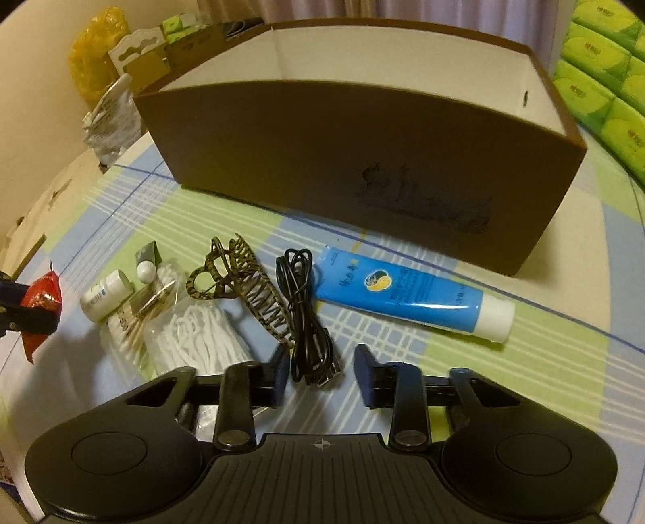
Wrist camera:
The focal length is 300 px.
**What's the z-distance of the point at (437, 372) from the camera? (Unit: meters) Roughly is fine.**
0.17 m from the camera.

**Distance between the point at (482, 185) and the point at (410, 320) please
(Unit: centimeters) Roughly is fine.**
approx 9 cm

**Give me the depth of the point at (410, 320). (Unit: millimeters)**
Looks like 179 mm.

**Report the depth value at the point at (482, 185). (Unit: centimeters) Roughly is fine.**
Its depth is about 15 cm.

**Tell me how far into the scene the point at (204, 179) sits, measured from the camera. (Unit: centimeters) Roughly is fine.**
27 cm from the camera.

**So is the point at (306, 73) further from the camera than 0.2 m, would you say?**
yep

